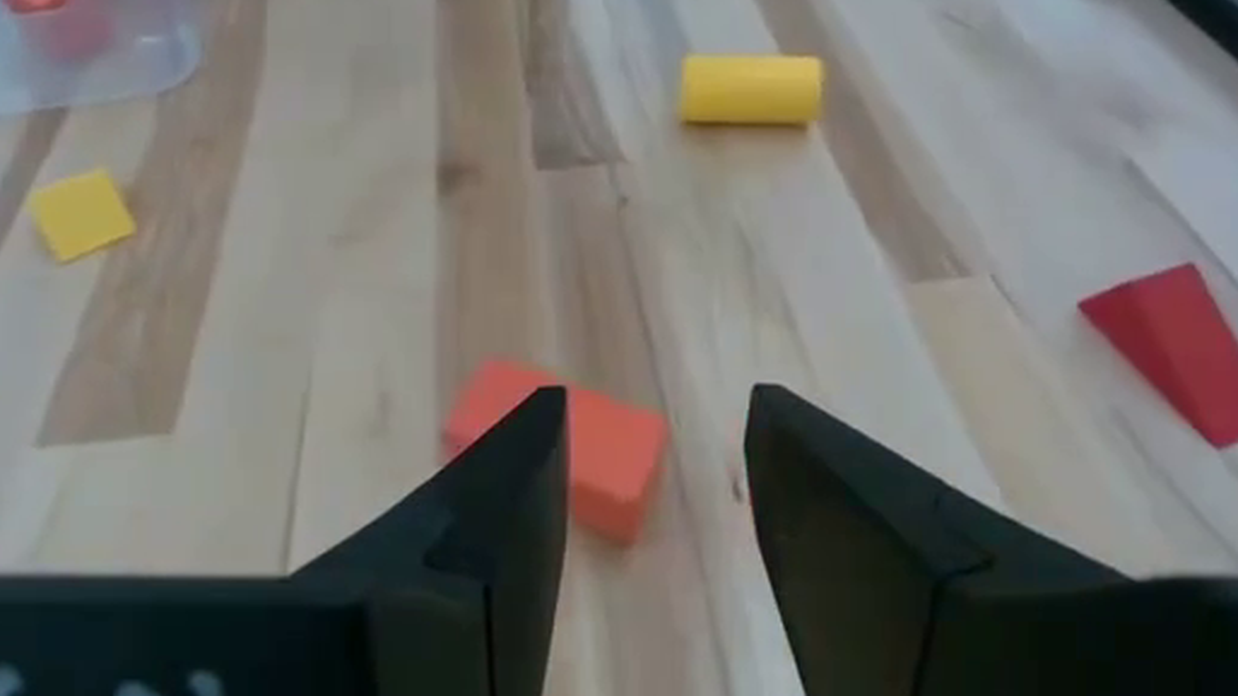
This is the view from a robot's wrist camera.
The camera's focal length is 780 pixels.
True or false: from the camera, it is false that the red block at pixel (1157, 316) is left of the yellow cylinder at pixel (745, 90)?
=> true
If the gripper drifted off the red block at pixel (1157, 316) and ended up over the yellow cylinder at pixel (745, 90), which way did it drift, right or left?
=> left
